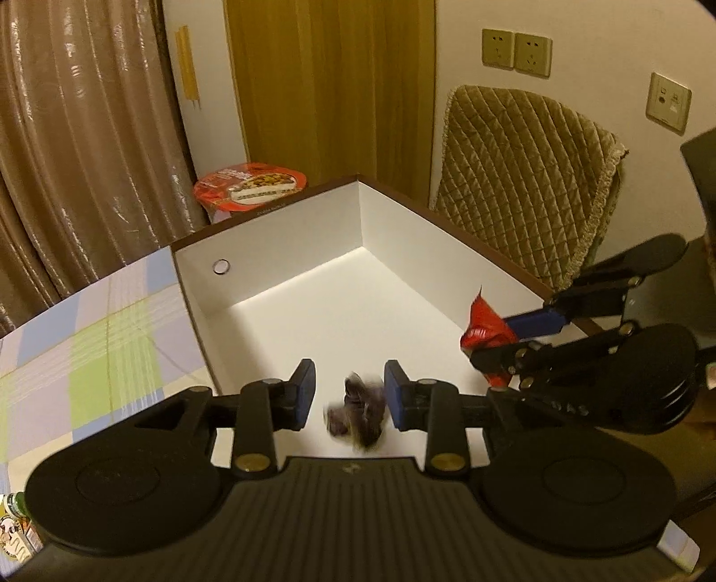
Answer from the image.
i need the depth for the spot at x=228, y=93
Give it in mm. A rough figure will do.
=> That's 506 mm.
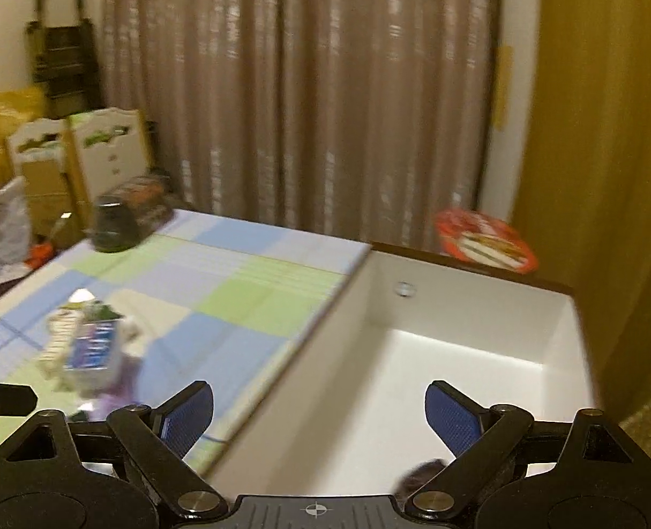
i need the depth for the spot at x=55, y=274
Give it in mm. A rough figure will do.
=> That's 588 mm.
